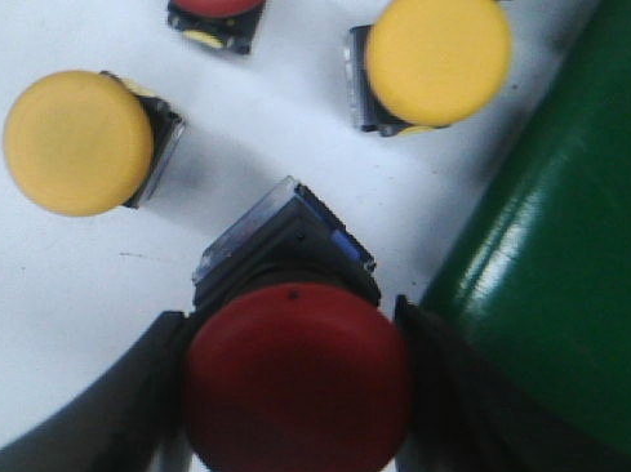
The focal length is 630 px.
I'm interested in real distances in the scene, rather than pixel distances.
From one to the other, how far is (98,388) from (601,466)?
0.215ft

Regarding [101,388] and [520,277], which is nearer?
[101,388]

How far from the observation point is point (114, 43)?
23.0 centimetres

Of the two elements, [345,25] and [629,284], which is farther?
[345,25]

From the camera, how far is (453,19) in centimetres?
16.5

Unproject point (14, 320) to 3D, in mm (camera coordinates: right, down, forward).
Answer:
(-115, 32, 241)

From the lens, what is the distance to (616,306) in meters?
0.188

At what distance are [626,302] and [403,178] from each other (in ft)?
0.294

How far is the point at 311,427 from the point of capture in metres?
0.104

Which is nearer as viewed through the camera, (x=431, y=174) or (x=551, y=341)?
(x=551, y=341)

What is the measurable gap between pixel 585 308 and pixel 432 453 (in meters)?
0.104

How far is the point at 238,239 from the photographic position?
147mm

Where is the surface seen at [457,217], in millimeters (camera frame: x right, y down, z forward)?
(55, -7, 247)

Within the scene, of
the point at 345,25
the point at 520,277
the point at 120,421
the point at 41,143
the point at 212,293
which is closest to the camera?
the point at 120,421

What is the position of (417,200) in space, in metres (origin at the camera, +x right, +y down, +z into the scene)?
(0.039, -0.014, 0.246)

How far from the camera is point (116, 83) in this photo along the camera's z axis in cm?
16.5

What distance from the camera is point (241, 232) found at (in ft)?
0.486

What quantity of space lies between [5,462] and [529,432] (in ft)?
0.202

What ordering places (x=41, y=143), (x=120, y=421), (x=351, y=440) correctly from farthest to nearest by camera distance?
1. (x=41, y=143)
2. (x=351, y=440)
3. (x=120, y=421)

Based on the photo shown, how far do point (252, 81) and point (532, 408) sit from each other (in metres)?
0.176

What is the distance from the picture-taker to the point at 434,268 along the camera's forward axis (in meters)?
0.250

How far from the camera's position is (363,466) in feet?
0.349
